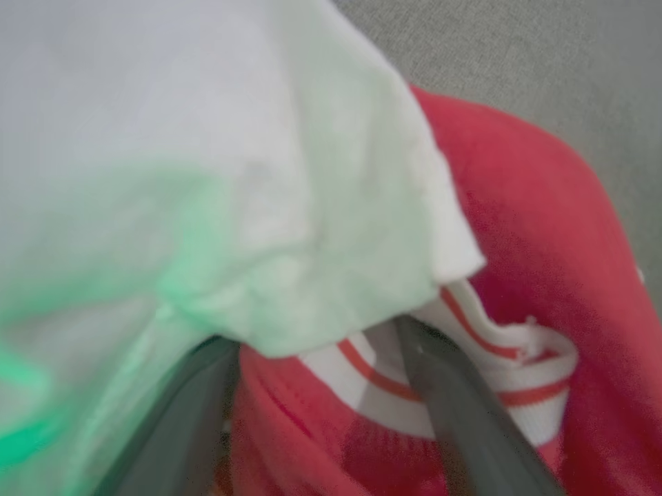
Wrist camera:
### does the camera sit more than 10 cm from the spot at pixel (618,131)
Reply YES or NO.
YES.

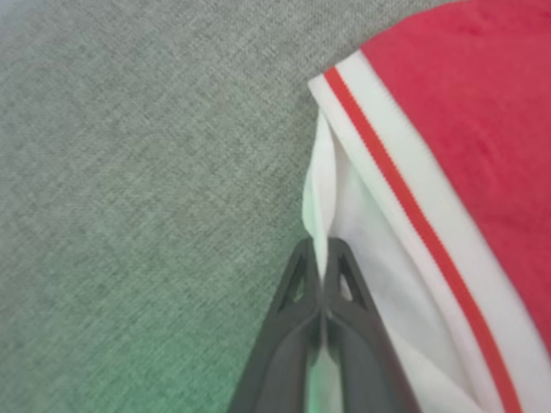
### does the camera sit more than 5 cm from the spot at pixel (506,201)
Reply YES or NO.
YES.

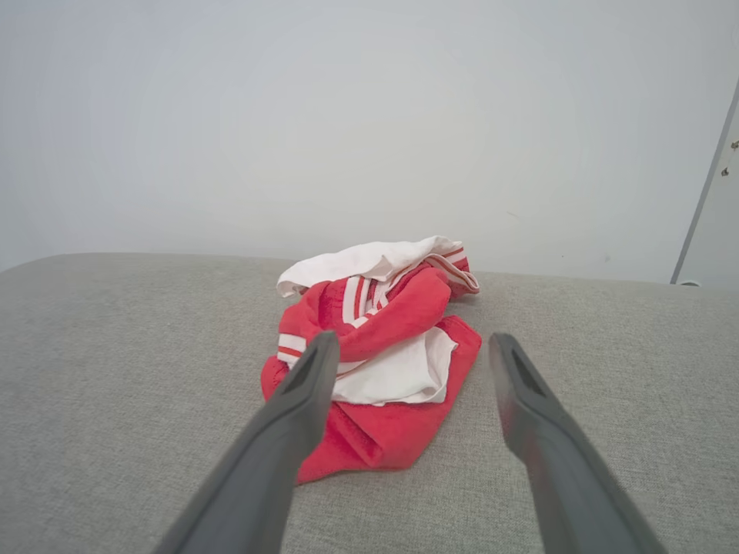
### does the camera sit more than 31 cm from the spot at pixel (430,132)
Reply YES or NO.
YES.

